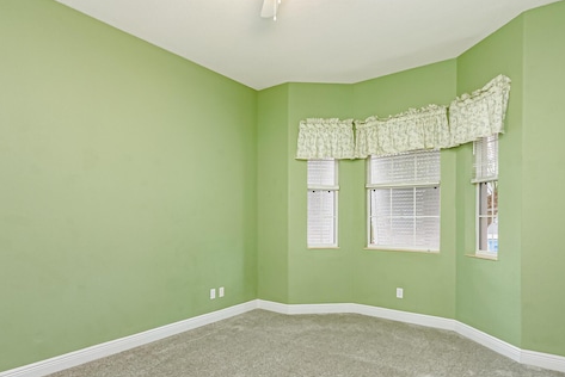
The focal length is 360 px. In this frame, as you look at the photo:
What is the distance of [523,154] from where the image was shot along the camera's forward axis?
3190 millimetres

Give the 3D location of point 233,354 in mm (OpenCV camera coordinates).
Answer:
(-443, 1501, 3153)

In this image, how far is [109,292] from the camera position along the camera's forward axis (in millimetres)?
3140

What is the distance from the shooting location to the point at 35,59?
2756mm

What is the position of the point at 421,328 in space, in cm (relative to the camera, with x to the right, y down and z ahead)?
(152, 156, 400)

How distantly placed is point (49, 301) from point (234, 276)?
2.20 metres

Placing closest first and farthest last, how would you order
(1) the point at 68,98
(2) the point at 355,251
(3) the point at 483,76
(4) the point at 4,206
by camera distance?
(4) the point at 4,206, (1) the point at 68,98, (3) the point at 483,76, (2) the point at 355,251

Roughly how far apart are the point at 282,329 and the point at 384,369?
1.28 metres

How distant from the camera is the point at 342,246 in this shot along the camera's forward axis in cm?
471

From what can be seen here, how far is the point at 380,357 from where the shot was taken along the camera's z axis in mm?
3169

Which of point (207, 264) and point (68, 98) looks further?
point (207, 264)

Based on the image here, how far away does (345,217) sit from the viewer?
4732 millimetres

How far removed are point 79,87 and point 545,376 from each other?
4.39 metres

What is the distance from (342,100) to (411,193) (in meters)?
1.47

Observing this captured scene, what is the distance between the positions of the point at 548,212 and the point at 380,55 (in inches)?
85.9

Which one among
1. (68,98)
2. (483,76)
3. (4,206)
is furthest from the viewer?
(483,76)

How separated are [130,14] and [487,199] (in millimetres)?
3756

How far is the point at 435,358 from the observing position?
316 cm

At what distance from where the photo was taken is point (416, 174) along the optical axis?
4.42 m

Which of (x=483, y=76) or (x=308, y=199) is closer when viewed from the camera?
(x=483, y=76)

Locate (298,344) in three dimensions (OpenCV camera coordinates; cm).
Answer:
(15, 152, 345)

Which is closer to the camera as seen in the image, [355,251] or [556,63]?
[556,63]

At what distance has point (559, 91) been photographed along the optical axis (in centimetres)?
310
